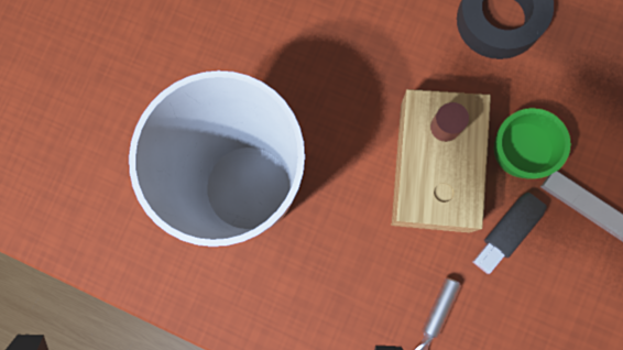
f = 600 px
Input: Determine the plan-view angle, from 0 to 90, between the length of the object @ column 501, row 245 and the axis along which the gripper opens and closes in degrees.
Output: about 52°
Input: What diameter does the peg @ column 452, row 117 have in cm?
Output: about 1.8 cm
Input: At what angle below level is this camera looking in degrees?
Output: about 80°
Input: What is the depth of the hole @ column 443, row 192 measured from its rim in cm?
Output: about 0.3 cm
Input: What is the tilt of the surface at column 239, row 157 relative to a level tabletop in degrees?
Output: about 0°
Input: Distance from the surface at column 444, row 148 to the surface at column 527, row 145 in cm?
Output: about 6.7 cm
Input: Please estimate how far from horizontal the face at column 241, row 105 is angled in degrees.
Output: about 83°
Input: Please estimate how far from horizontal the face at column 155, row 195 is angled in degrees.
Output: about 83°
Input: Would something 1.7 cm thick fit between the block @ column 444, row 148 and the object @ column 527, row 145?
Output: no
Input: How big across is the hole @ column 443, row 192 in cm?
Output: about 1.2 cm
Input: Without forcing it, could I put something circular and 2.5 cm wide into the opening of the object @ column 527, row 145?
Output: yes
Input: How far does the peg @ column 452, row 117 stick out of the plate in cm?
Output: about 2.1 cm
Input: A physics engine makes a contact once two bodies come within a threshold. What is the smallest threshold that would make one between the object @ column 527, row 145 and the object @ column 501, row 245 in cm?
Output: about 0.9 cm
